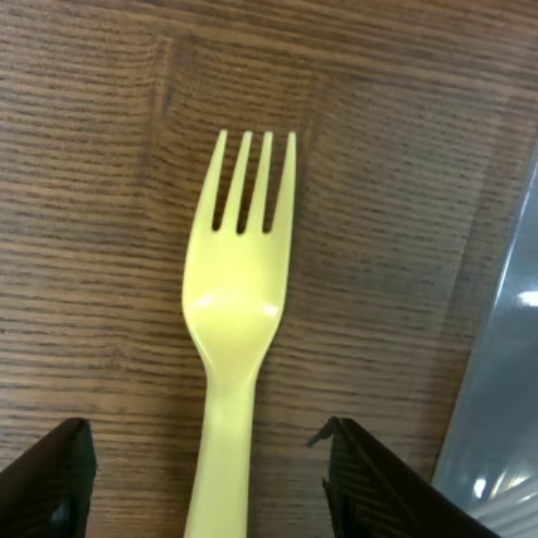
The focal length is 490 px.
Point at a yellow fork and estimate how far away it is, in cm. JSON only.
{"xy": [235, 266], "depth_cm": 11.6}
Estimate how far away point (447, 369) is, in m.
0.141
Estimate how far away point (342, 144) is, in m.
0.119
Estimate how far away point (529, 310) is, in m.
0.140
